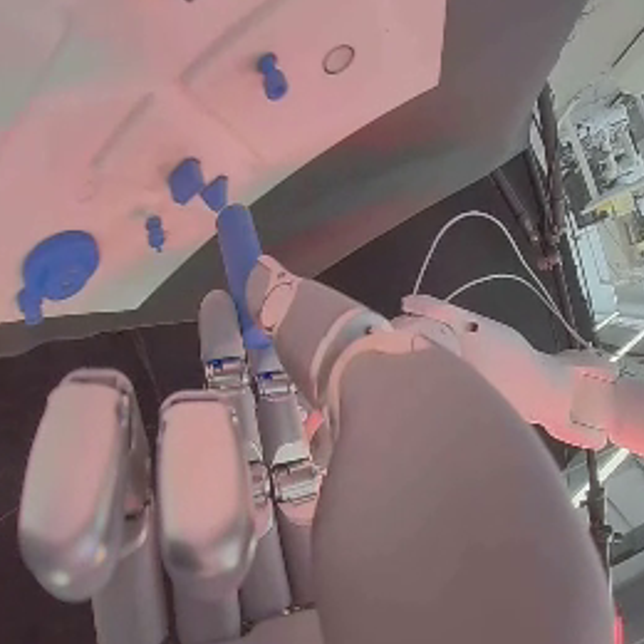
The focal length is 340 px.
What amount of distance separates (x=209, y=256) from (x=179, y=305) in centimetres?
13.3

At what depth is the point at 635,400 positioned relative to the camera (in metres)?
0.303

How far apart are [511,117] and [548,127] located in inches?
9.13

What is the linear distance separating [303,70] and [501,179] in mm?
616

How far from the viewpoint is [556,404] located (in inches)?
13.87

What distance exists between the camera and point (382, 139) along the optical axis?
1.134ft

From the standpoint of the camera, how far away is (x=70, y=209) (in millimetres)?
193

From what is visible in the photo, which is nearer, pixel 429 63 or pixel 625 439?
pixel 429 63

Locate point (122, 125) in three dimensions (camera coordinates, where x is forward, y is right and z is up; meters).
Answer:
(0.167, -0.113, 0.094)

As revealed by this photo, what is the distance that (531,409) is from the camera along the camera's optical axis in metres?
0.347

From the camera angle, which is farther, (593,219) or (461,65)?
(593,219)

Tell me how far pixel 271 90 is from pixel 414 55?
13.1cm

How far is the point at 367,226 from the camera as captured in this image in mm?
619

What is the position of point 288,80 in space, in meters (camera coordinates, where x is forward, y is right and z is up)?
(0.203, -0.023, 0.127)

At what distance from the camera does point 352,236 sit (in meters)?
0.639

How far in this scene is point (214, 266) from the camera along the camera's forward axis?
44.1 centimetres

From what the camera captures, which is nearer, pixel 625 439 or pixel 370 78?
pixel 370 78

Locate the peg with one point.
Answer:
(236, 258)
